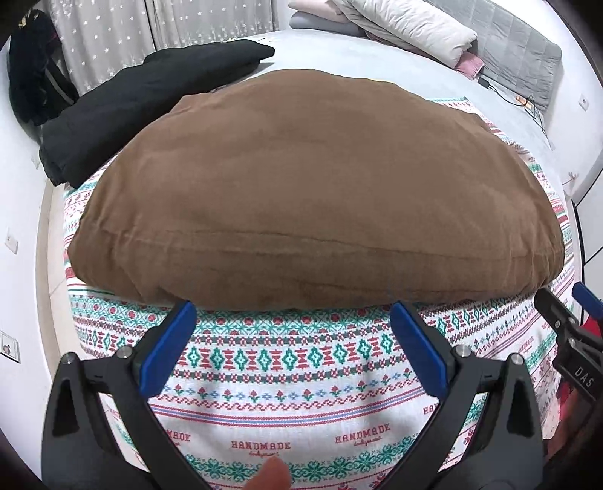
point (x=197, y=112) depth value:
0.217 meters
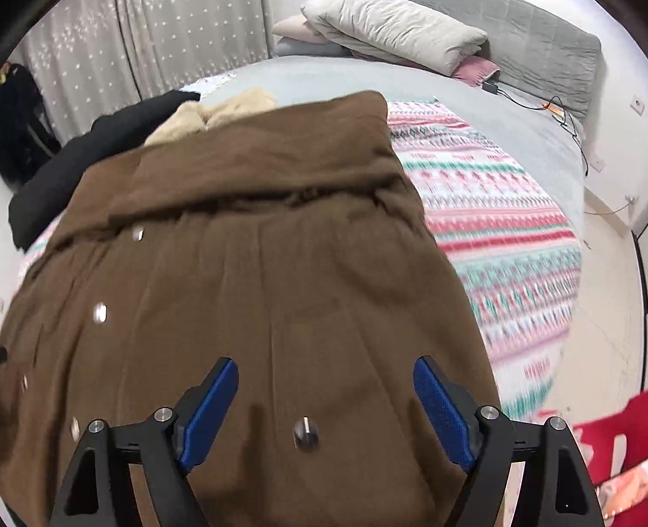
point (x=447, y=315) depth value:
0.162 meters
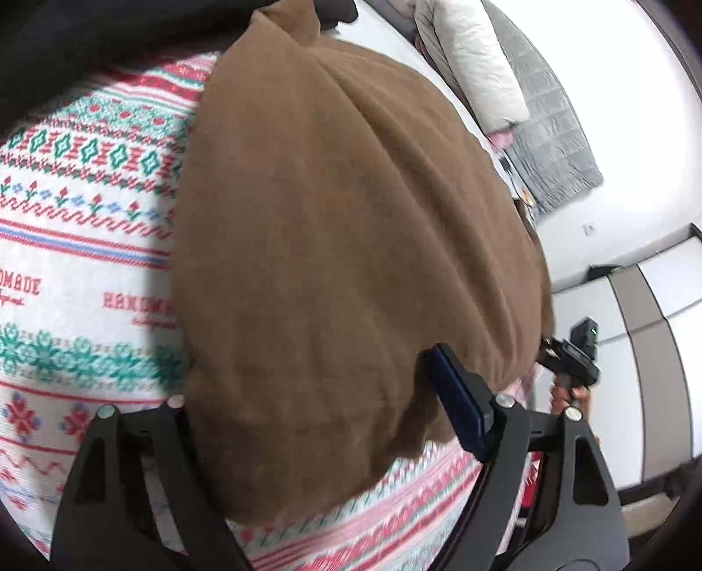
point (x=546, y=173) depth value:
1.222 meters
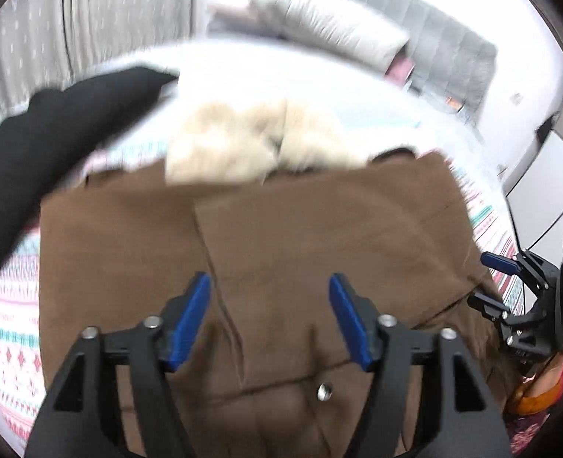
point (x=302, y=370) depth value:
0.129 meters
